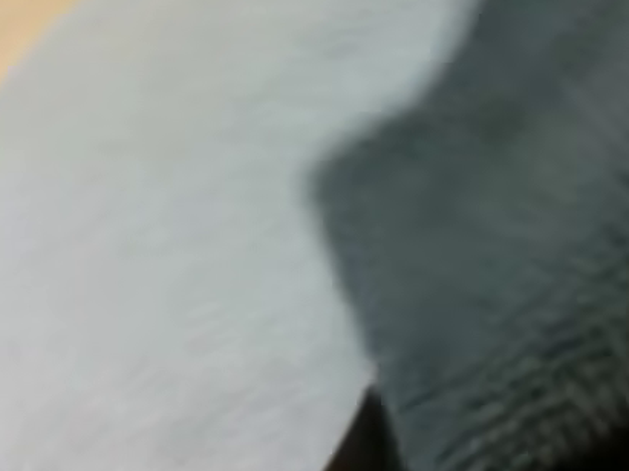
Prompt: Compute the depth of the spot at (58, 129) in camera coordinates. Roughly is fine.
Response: approximately 336 mm

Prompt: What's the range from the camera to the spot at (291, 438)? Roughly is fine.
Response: approximately 252 mm

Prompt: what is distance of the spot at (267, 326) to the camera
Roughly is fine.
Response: approximately 261 mm

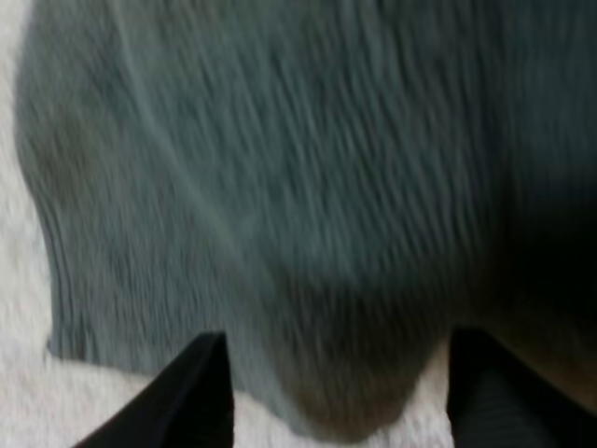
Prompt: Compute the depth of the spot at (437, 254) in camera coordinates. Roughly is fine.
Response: approximately 117 mm

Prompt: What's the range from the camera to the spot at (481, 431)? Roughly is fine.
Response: approximately 90 mm

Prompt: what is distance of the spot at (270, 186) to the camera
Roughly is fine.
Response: approximately 126 mm

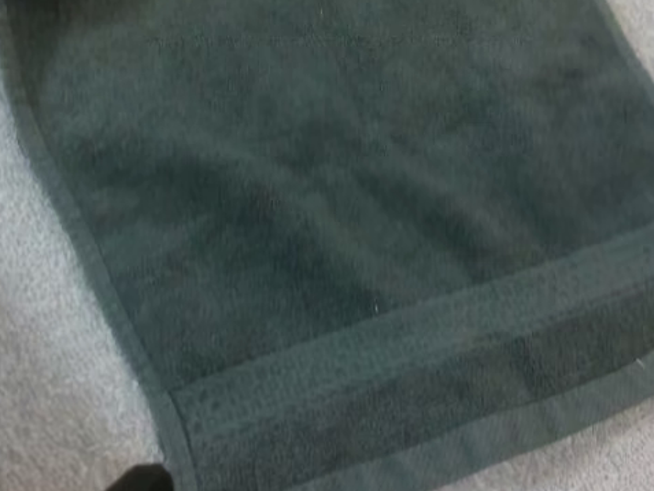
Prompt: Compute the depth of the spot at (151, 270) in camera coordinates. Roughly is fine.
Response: approximately 315 mm

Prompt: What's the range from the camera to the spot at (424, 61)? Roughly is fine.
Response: approximately 367 mm

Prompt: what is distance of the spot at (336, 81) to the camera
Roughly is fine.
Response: approximately 356 mm

